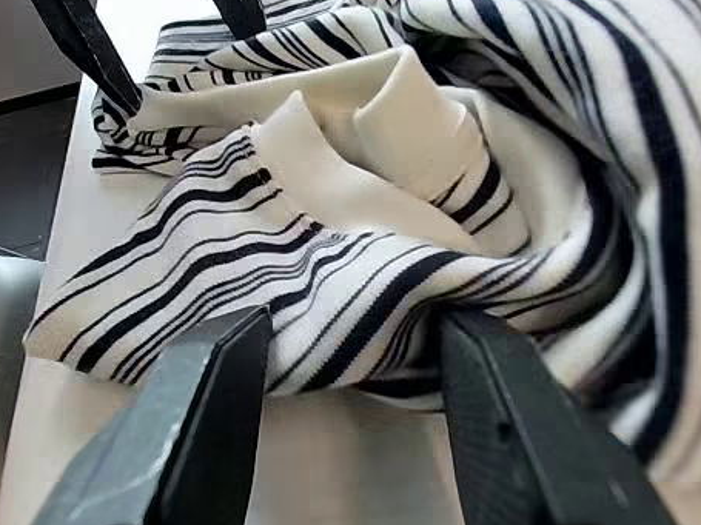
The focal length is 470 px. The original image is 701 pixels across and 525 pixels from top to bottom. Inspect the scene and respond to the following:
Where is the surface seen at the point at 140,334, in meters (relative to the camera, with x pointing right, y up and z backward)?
(-0.060, -0.021, -0.134)

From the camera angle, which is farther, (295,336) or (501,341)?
(295,336)

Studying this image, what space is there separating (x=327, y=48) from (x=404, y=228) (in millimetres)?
86

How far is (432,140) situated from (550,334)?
0.191 ft

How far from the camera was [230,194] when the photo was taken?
0.474 feet

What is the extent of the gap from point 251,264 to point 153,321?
33 mm

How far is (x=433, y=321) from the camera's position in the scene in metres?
0.091

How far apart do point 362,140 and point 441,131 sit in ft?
0.070

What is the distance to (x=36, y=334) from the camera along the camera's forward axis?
0.142 meters

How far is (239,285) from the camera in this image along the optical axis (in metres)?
0.127

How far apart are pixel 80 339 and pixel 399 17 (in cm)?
14.0

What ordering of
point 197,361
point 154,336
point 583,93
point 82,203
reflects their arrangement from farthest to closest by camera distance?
point 82,203
point 154,336
point 583,93
point 197,361

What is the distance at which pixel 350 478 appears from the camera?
0.352ft

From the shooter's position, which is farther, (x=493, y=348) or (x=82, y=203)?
(x=82, y=203)

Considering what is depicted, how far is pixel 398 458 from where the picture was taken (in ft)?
0.353

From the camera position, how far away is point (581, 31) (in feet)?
0.322

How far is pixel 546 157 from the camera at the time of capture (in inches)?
4.42

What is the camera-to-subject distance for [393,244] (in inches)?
4.05

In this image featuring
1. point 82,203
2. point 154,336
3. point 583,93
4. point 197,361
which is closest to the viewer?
point 197,361

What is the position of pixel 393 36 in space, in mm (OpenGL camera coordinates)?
(14, 72, -153)

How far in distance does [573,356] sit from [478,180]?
0.179ft

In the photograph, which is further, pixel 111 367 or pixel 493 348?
pixel 111 367

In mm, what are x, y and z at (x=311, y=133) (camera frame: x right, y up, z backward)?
(-11, 36, -134)
